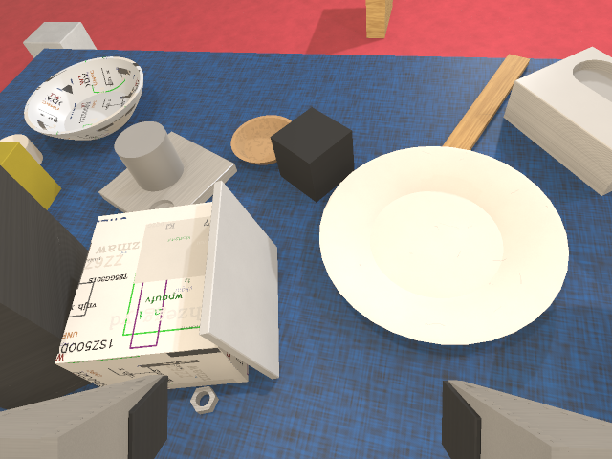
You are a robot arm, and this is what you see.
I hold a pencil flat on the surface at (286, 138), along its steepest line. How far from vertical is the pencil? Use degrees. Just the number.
90
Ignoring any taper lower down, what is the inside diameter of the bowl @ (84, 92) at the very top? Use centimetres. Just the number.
10.7
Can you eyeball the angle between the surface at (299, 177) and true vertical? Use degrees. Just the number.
0
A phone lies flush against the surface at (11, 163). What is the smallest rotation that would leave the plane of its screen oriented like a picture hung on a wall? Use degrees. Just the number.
0
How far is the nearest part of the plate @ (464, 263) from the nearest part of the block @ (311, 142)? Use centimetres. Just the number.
1.0
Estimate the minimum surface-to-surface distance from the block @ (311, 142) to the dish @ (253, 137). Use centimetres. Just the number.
0.5
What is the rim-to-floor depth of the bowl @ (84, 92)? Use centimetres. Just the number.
2.5
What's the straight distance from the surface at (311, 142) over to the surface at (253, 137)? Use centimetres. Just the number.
8.7
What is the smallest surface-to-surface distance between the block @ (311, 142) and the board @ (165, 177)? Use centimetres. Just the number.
3.8
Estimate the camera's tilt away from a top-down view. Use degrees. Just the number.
36
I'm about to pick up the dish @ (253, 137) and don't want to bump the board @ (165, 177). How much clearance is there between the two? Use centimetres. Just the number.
0.6
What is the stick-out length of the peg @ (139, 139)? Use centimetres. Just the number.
3.8
